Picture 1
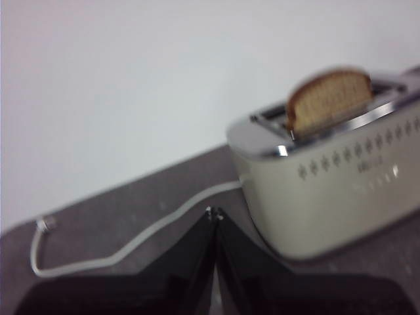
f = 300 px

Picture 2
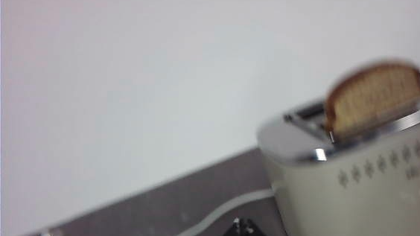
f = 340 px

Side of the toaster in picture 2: right.
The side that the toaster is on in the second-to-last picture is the right.
